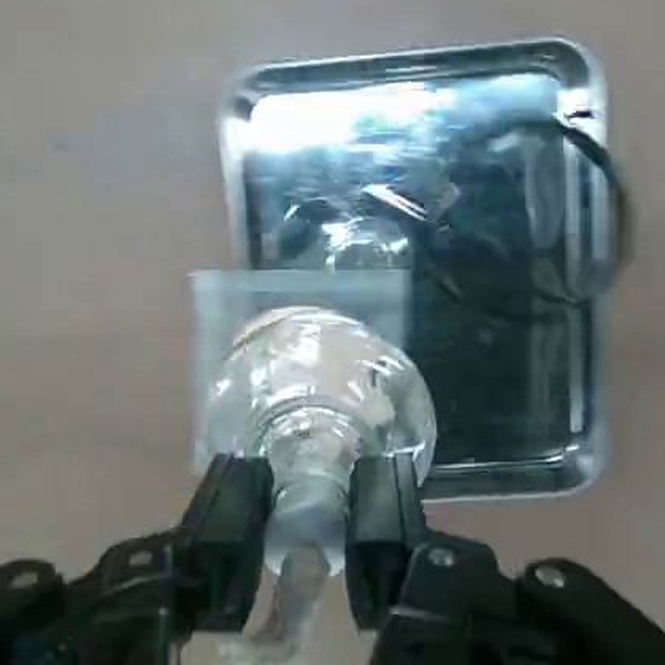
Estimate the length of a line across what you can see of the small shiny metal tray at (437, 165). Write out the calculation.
True size ≈ 26.2 cm
Edges: (411, 53), (452, 497)
Apparent size = √((452 − 411)² + (497 − 53)²) = 446 px
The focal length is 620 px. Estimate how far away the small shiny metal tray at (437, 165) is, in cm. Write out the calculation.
Depth = focal length × true size / apparent size = 620 × 26.2 / 446 = 36.4 cm
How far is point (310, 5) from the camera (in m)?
0.343
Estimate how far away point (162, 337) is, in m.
0.387
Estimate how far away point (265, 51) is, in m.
0.349
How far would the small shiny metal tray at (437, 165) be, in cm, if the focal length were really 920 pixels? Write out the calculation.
Depth = focal length × true size / apparent size = 920 × 26.2 / 446 = 54.0 cm
